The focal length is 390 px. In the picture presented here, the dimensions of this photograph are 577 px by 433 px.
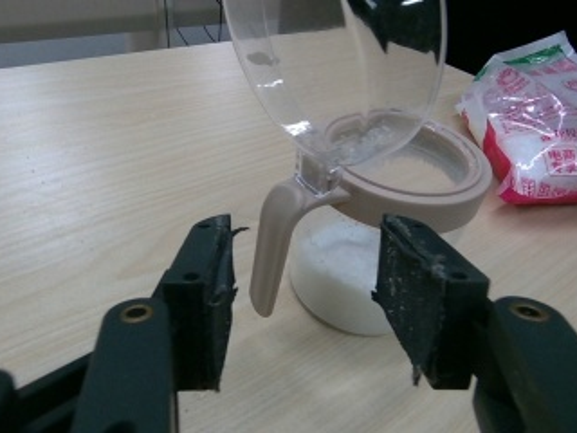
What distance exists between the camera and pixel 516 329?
0.06 m

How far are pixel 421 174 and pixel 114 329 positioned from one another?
0.17 metres

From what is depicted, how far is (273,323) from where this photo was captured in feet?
0.66

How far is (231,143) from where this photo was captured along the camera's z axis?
0.34 m

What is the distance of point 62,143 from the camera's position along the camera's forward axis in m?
0.31

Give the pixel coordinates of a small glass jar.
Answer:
[345,278]

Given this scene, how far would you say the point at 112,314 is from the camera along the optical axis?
6.7 centimetres

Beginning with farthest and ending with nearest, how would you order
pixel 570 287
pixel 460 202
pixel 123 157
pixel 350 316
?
pixel 123 157
pixel 570 287
pixel 350 316
pixel 460 202

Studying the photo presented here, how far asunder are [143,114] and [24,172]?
11.9 centimetres

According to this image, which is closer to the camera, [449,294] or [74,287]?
[449,294]

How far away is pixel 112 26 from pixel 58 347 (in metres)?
1.52

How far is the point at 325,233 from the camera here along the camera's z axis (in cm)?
18.2

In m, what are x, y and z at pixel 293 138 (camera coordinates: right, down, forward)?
(0.001, -0.028, 0.140)

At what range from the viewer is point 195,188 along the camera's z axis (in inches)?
11.14

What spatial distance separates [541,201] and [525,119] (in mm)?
76

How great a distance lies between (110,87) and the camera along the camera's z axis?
0.40 metres

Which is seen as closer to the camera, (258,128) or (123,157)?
(123,157)

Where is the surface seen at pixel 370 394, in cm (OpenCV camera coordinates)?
(3.7, 8.1, 17.9)
